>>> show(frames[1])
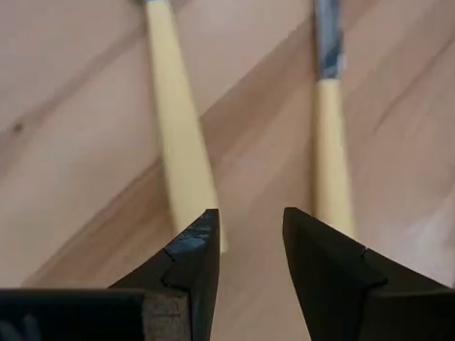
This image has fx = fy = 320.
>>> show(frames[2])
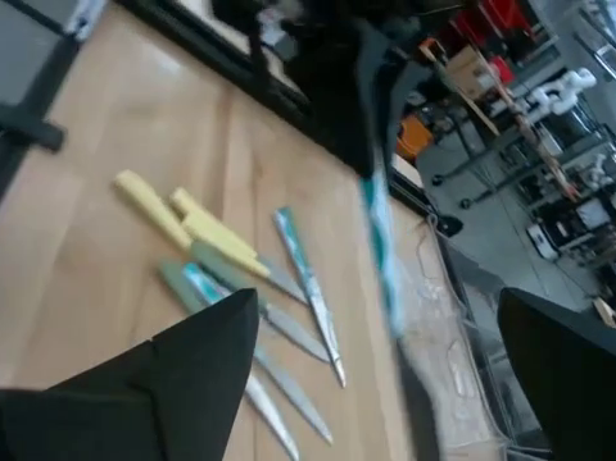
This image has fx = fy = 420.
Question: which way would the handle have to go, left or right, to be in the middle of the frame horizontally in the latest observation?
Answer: right

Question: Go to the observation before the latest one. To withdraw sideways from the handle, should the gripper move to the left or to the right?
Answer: left

